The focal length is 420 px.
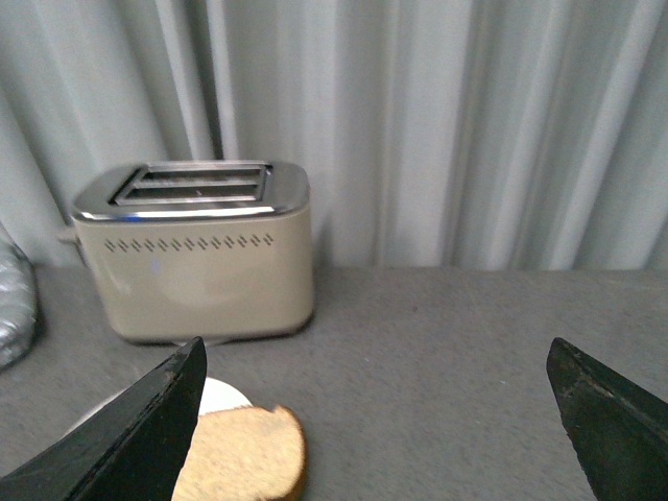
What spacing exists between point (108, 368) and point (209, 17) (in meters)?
0.437

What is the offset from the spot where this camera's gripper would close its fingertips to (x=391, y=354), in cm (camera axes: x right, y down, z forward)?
(6.0, 9.4, 39.0)

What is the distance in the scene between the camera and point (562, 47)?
49.5 centimetres

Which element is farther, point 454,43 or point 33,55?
point 33,55

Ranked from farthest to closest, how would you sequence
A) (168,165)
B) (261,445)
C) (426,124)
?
(426,124) > (168,165) > (261,445)

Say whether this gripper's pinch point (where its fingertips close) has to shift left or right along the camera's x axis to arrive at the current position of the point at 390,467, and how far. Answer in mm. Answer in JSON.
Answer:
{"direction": "right", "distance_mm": 43}

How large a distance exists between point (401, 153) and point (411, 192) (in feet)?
0.194

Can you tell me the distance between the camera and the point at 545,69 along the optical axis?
1.659ft

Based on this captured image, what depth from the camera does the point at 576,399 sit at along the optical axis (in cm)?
8.8

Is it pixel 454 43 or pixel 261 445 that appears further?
pixel 454 43

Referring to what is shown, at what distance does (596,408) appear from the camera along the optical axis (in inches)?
3.24

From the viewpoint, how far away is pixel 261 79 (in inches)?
22.61

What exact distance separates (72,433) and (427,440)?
1.244 ft

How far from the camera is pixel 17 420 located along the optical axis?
1.359ft

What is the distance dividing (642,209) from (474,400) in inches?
16.40

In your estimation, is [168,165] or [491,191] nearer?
[168,165]

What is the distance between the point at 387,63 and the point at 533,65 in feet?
0.600

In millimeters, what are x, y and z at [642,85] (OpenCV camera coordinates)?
(398, -221, 533)

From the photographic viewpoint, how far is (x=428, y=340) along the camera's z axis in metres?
0.510

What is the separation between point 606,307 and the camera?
566 millimetres

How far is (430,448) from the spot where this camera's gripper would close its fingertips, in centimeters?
33.6

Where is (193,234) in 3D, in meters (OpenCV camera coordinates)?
(-0.141, -0.021, 0.416)

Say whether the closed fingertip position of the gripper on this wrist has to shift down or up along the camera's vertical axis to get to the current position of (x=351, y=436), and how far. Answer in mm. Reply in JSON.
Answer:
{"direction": "down", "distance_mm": 151}

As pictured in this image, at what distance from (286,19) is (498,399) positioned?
523 mm

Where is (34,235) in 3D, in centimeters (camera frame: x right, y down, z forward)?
(-45.2, -3.1, 62.1)

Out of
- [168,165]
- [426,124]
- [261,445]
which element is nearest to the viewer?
[261,445]

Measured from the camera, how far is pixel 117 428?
0.069 metres
